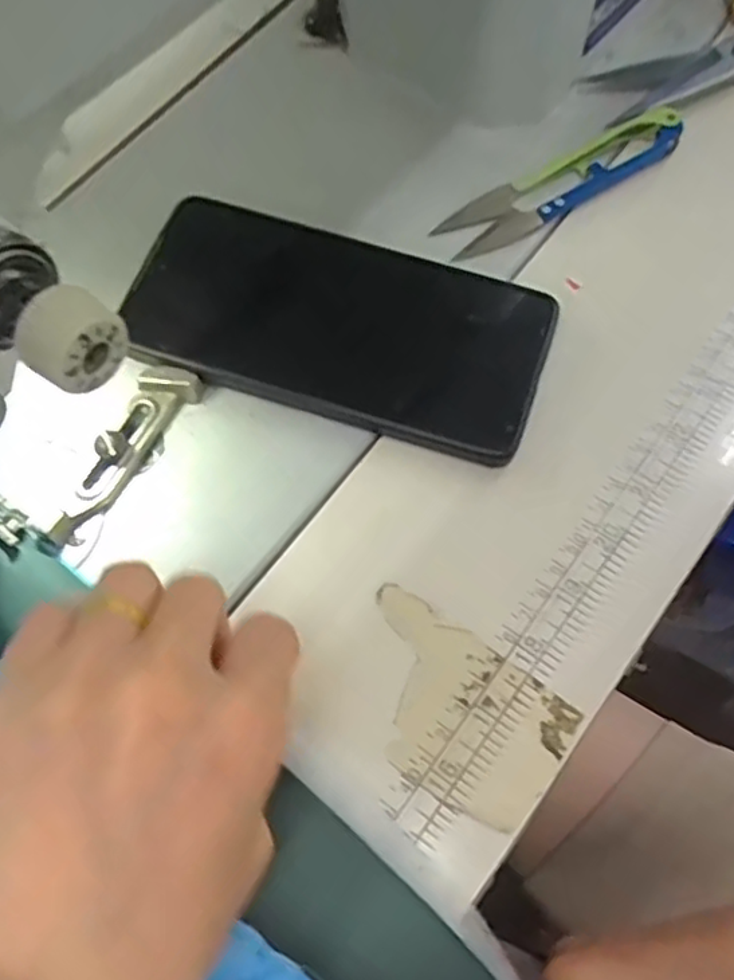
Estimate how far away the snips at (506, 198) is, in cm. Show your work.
Endpoints: (435, 235), (674, 110)
Real span ≈ 11.5 cm
Apparent span = sqrt((674 - 435)^2 + (235 - 110)^2) = 270 px
Focal length ≈ 750 px
Depth = focal length * real span / apparent span = 750 * 11.5 / 270 = 31.9 cm
